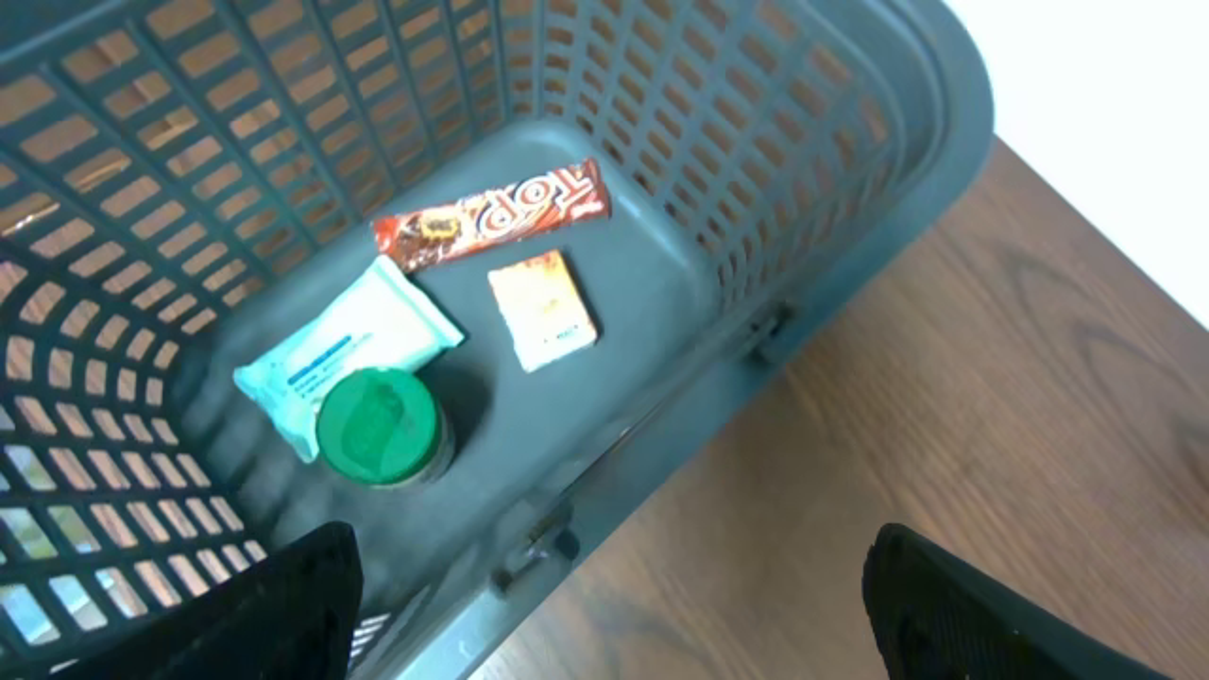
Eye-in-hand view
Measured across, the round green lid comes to 2.6 inches.
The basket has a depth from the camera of 12.5 inches.
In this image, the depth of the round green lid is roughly 13.5 inches.
